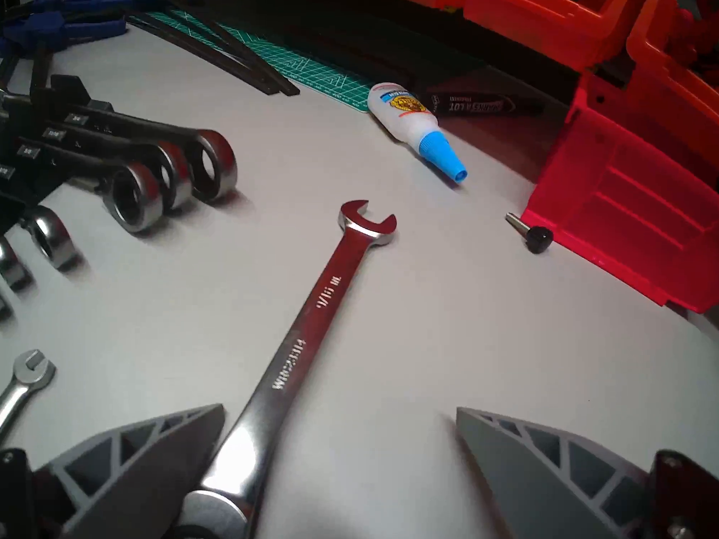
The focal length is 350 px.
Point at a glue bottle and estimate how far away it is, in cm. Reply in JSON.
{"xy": [402, 113], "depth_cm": 22.6}
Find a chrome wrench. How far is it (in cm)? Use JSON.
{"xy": [220, 510], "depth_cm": 9.1}
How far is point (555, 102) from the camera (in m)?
0.355
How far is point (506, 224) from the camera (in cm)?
20.3
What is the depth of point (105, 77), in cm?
25.9
